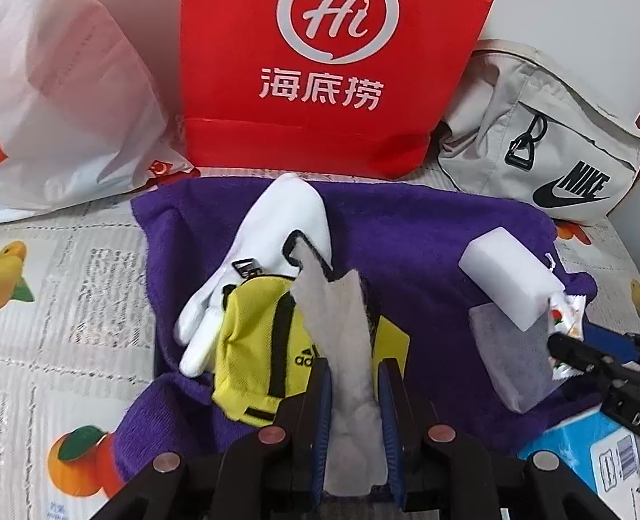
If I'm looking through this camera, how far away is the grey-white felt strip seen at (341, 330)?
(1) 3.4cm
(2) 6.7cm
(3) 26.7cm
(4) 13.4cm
(4) 13.4cm
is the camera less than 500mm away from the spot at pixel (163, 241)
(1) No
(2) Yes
(2) Yes
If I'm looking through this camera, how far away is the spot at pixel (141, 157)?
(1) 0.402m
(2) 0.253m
(2) 0.253m
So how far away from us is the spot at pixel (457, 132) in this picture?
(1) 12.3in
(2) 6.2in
(1) 12.3in
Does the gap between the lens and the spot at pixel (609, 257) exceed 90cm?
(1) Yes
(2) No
(2) No
